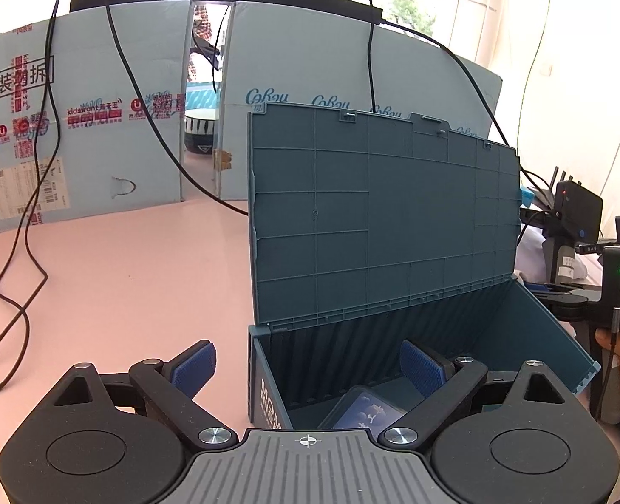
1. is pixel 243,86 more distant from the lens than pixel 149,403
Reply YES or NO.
YES
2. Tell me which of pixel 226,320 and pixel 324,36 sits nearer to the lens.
Pixel 226,320
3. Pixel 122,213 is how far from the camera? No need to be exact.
15 in
